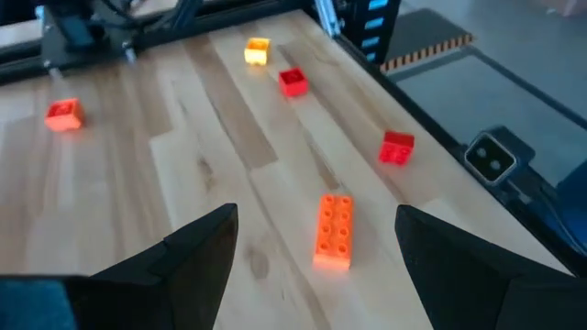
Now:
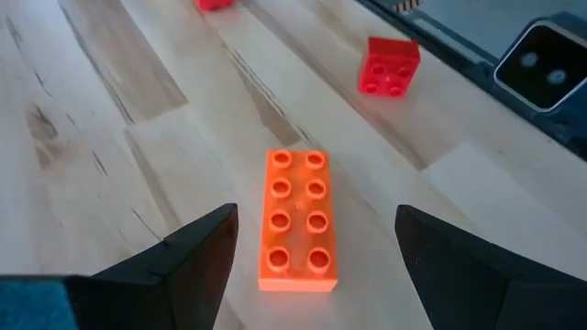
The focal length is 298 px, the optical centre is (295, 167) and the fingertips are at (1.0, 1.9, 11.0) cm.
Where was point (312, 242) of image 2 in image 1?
[340, 241]
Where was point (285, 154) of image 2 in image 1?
[330, 197]
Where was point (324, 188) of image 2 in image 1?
[348, 215]
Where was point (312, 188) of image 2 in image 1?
[342, 215]
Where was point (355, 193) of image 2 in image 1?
[367, 221]
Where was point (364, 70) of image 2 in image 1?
[381, 149]
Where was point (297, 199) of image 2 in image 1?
[335, 220]
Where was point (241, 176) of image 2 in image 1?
[307, 205]
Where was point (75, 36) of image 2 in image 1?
[215, 112]
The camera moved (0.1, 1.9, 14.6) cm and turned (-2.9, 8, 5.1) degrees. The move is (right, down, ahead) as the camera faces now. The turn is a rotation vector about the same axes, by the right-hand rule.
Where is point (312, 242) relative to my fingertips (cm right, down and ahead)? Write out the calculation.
Match in image 1: (340, 241)
Lens distortion: small, but the parallax is too slight for a reliable depth
Depth by eye ~ 12.2 cm
Right of the camera = (x - centre x) * depth / focal length = (312 - 295) * 12.2 / 298 = 0.7 cm
Down from the camera = (y - centre y) * depth / focal length = (242 - 167) * 12.2 / 298 = 3.1 cm
From the fingertips = (right, down, depth) - fingertips = (0.7, 3.1, 12.2) - (1.0, 1.9, 11.0) = (-0.3, 1.2, 1.2) cm
Between the fingers? maybe
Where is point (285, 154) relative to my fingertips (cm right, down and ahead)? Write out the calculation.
Match in image 1: (330, 197)
Lens distortion: small
With the camera's turn undone = (330, 197) rotated by (2.9, -8, -5.1) degrees = (290, 180)
Shift in y = 180 - 154 = 26 px
Pixels from centre = 180 - 167 = 13 px
Depth = (focal length * move down - pixels from centre * move ahead) / shift = (298 * 1.9 - 13 * 14.6) / 26 = (566.2 - 189.8) / 26 = 376.4 / 26 = 14.5 cm
Right of the camera = (x - centre x) * depth / focal length = (285 - 295) * 14.5 / 298 = -0.5 cm
Down from the camera = (y - centre y) * depth / focal length = (154 - 167) * 14.5 / 298 = -0.6 cm
From the fingertips = (right, down, depth) - fingertips = (-0.5, -0.6, 14.5) - (1.0, 1.9, 11.0) = (-1.5, -2.5, 3.5) cm
Between the fingers? no
